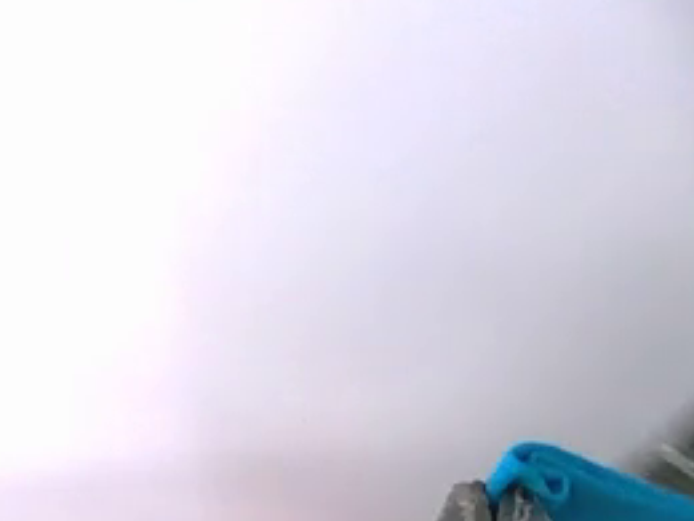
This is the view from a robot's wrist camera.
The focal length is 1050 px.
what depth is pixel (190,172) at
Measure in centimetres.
68.4 cm
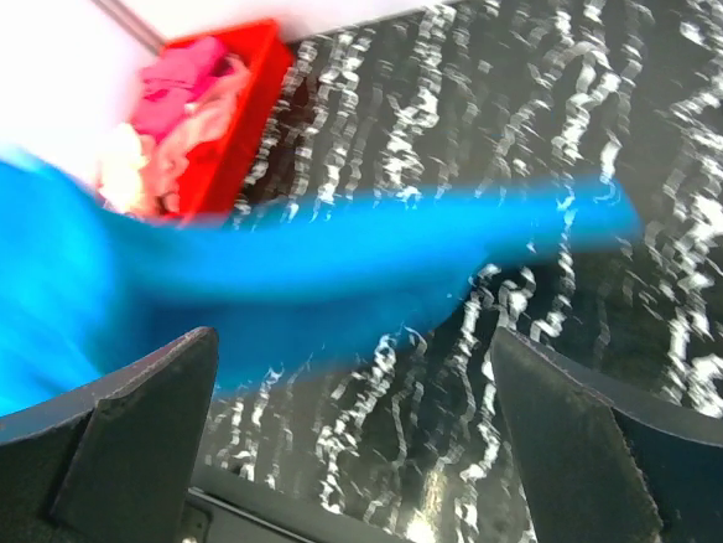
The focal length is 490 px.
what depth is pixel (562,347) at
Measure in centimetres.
46.9 cm
